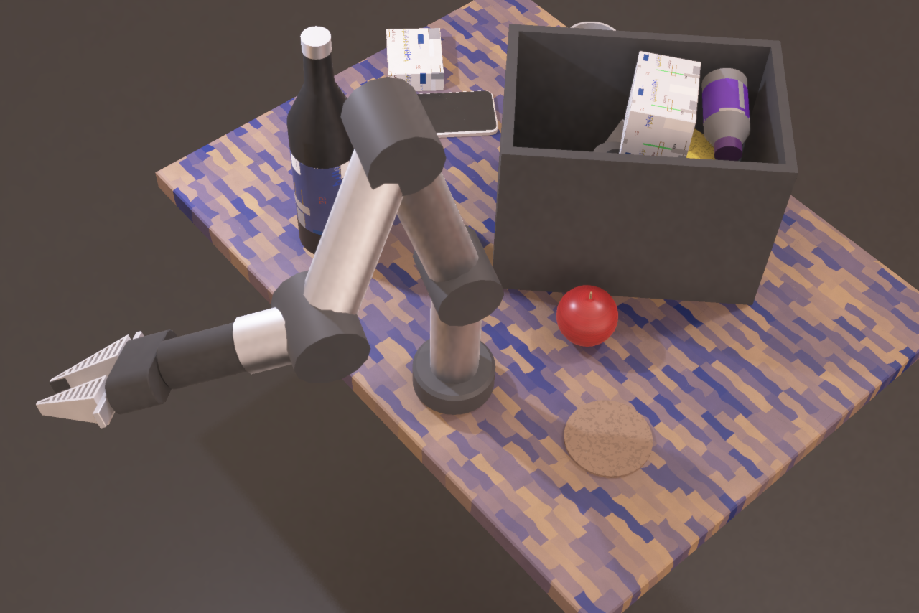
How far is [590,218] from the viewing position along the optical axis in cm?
136.6

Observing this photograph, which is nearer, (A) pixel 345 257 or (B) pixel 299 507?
(A) pixel 345 257

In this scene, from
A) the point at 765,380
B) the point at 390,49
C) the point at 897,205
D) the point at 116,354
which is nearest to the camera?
the point at 116,354

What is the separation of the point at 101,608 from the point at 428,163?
124.9cm

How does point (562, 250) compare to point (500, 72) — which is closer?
point (562, 250)

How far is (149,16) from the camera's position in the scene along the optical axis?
2.86 m

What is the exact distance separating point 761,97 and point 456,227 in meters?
0.47

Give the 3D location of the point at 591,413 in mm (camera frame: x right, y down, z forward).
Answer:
(141, 115, 1367)

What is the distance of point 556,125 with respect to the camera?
152.1 cm

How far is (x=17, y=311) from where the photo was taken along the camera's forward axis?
2.35m

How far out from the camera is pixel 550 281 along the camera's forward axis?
4.773 ft

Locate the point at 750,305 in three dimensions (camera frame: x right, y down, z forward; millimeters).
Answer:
(334, -1, 1467)

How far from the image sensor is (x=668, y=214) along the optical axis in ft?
4.44

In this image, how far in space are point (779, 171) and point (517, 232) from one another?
284 millimetres

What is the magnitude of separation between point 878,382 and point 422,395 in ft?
1.65

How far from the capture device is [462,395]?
4.395ft

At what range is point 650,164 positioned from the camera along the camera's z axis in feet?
4.25
